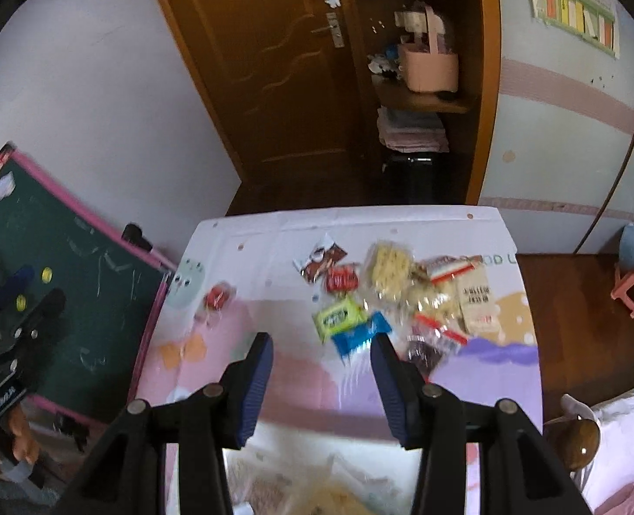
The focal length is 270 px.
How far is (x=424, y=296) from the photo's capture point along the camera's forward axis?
1.115ft

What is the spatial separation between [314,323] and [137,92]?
1.206 metres

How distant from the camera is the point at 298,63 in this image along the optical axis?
107.7 cm

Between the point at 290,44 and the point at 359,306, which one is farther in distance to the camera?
the point at 290,44

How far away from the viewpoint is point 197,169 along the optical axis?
129.5 centimetres

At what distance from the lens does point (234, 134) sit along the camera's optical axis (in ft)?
4.819

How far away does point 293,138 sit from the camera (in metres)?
1.467

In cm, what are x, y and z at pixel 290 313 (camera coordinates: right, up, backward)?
(-4.1, -8.6, -40.6)

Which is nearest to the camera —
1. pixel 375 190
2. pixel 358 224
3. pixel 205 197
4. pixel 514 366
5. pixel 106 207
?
pixel 514 366

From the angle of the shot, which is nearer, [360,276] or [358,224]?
[360,276]

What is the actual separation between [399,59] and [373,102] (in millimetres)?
427

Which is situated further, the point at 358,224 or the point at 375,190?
the point at 375,190

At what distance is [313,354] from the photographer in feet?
1.175

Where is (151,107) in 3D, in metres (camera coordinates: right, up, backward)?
(-0.751, 0.691, -0.897)

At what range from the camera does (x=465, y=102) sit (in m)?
0.646

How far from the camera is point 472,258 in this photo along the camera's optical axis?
1.269 feet

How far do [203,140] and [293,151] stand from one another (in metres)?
0.548

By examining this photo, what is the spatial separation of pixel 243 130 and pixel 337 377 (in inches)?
60.04

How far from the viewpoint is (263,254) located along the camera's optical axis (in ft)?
1.611

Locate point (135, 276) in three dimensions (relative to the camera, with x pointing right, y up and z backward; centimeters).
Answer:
(-50.5, -4.8, -61.8)

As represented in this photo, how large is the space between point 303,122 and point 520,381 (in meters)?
1.494

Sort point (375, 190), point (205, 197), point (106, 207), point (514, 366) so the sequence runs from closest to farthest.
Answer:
point (514, 366) → point (106, 207) → point (205, 197) → point (375, 190)

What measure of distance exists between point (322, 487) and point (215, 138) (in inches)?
65.86
